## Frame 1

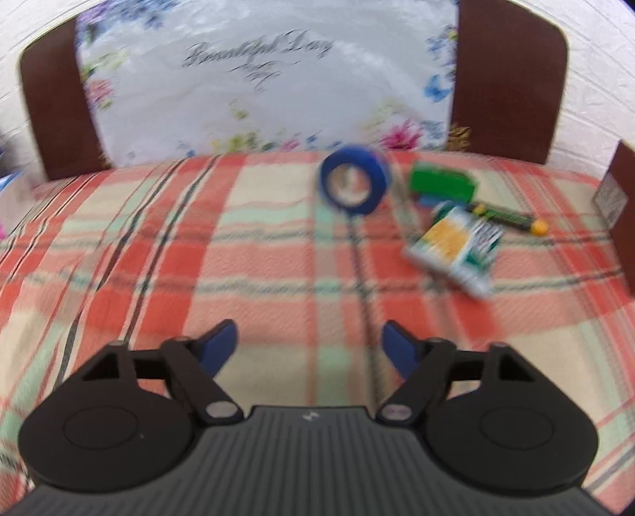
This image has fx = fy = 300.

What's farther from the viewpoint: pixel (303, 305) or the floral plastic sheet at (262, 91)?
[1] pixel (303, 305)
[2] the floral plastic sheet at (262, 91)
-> 2
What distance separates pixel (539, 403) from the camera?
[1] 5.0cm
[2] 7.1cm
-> 1
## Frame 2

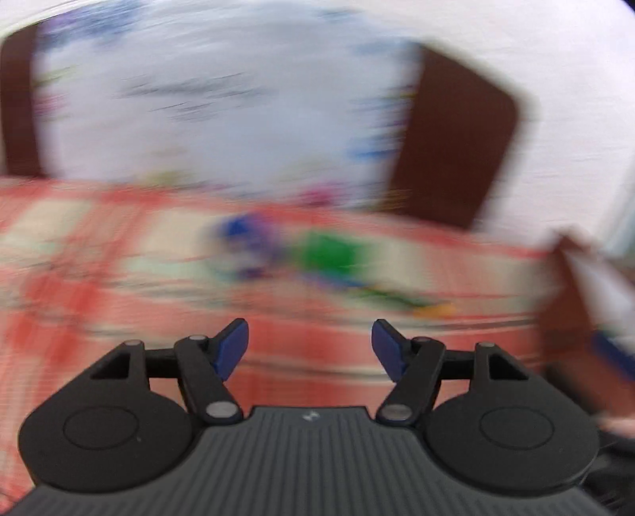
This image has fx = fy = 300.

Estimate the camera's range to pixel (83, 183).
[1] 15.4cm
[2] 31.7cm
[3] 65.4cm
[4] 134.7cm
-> 2
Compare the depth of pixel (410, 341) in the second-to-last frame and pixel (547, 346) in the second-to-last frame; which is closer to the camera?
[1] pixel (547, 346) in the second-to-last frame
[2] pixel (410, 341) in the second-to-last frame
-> 2
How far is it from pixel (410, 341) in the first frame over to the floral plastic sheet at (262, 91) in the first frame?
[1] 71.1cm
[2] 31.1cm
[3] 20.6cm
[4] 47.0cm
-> 2
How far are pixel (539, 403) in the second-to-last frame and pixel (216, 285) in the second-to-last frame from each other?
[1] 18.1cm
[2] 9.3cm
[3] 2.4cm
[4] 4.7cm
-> 1
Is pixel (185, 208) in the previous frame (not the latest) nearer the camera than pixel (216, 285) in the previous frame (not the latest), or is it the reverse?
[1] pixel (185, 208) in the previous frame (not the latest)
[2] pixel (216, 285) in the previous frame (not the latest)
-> 2
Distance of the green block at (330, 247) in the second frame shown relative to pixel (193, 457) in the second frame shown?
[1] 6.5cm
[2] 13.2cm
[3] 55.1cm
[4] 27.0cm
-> 4
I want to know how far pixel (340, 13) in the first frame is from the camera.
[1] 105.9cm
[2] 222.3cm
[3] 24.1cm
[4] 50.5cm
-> 3
